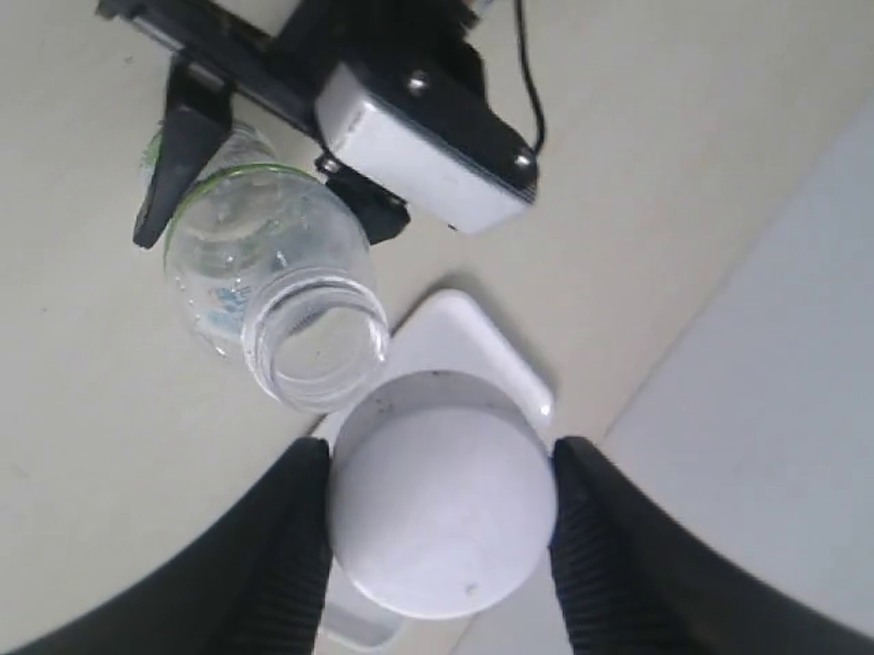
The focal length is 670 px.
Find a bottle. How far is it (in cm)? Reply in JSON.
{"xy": [268, 269], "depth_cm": 20.0}
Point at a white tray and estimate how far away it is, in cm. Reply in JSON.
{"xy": [447, 335], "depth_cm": 50.6}
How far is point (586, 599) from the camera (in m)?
0.070
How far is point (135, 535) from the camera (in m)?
0.410
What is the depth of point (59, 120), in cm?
32.7
